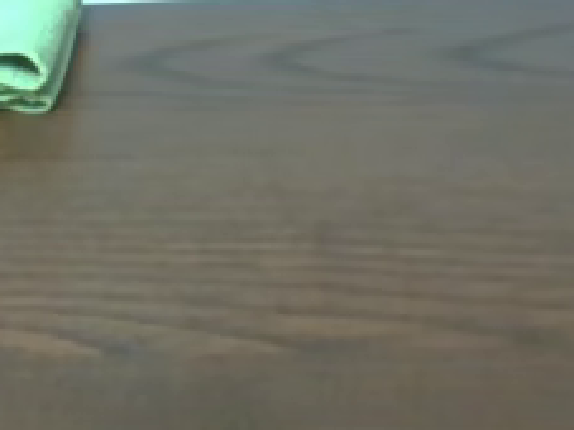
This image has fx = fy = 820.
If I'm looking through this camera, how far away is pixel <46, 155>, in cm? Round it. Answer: 43 cm from the camera.
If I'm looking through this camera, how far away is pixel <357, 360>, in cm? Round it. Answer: 32 cm from the camera.
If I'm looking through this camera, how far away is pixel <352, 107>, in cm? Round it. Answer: 48 cm from the camera.
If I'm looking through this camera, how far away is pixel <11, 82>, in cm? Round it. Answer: 44 cm from the camera.
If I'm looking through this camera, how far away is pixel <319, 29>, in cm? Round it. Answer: 57 cm from the camera.
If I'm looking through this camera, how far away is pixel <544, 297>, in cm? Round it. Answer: 36 cm from the camera.
